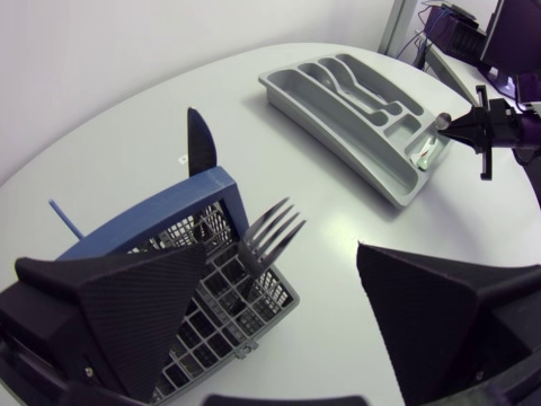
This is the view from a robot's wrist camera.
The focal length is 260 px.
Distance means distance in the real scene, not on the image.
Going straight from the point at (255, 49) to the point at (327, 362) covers 765mm.
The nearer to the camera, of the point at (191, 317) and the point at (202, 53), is the point at (191, 317).
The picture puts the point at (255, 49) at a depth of 654mm.
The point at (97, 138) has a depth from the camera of 424mm.
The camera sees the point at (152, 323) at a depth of 66mm.
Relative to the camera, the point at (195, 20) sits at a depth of 472mm.
